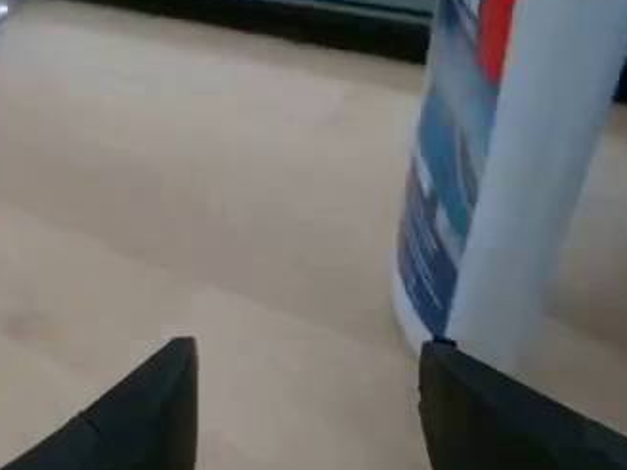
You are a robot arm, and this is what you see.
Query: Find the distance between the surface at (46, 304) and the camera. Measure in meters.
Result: approx. 0.189 m
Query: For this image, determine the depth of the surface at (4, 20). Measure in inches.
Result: approx. 13.2 in
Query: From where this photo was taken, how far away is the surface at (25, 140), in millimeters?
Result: approx. 253 mm
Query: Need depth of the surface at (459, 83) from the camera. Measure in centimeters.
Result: approx. 12.4 cm
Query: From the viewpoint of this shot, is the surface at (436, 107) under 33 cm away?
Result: yes
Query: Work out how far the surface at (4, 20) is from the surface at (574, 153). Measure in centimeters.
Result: approx. 32.6 cm
